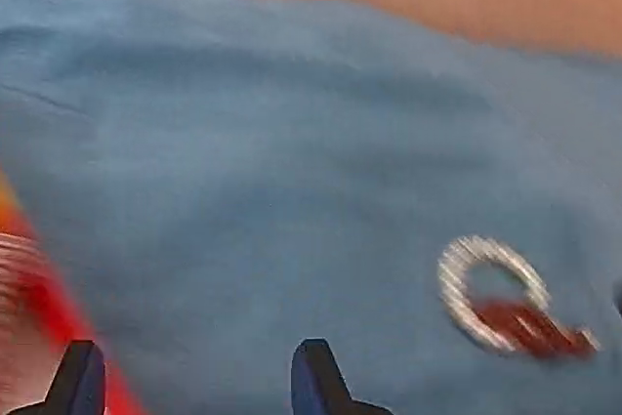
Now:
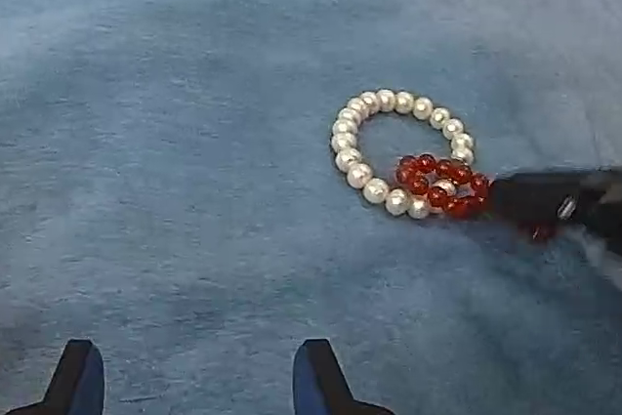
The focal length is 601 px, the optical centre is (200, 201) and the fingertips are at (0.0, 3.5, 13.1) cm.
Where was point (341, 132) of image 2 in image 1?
[444, 271]
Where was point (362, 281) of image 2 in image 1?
[459, 398]
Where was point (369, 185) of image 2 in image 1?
[466, 318]
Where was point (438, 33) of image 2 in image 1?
[525, 189]
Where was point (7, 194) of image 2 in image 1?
[186, 295]
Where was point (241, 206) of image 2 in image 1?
[370, 329]
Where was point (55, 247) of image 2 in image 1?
[229, 346]
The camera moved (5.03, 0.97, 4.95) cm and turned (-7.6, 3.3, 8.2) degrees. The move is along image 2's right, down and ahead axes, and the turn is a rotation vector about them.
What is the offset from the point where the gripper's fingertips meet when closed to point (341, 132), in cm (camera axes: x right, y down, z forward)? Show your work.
Match in image 1: (444, 271)
Lens distortion: too large to triangulate
Depth ~ 23.5 cm
Right of the camera = (x - centre x) * depth / focal length = (341 - 200) * 23.5 / 601 = 5.5 cm
Down from the camera = (y - centre y) * depth / focal length = (132 - 201) * 23.5 / 601 = -2.7 cm
Offset = (right, down, depth) - fingertips = (5.5, -2.7, 23.5) - (0.0, 3.5, 13.1) = (5.5, -6.2, 10.4) cm
Between the fingers? no
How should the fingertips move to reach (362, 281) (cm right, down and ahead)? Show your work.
Match in image 1: (459, 398)
Lens distortion: too large to triangulate
Depth ~ 18.9 cm
Right of the camera ~ 5.3 cm
Down from the camera ~ 2.6 cm
Offset = (right, down, depth) - fingertips = (5.3, 2.6, 18.9) - (0.0, 3.5, 13.1) = (5.3, -0.9, 5.8) cm
Between the fingers? no
